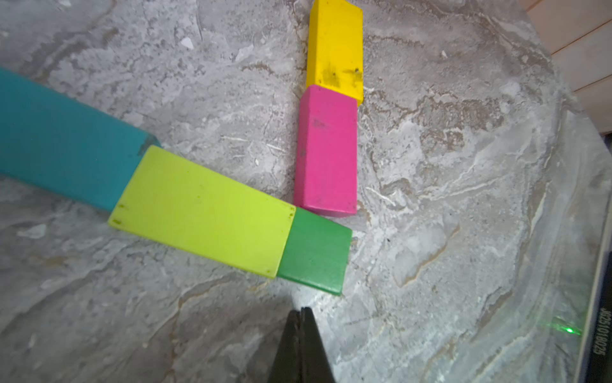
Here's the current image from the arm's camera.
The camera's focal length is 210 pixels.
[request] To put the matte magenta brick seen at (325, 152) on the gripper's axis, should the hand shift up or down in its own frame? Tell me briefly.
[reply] Go up.
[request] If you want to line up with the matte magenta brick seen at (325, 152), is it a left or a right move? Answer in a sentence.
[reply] To reach the matte magenta brick seen at (325, 152), the hand has to go right.
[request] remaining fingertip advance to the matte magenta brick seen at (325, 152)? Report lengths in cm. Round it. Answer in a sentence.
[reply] The axial distance from the jaws to the matte magenta brick seen at (325, 152) is 4 cm.
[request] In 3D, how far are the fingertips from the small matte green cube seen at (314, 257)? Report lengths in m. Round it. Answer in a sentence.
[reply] The separation between the fingertips and the small matte green cube seen at (314, 257) measures 0.03 m.
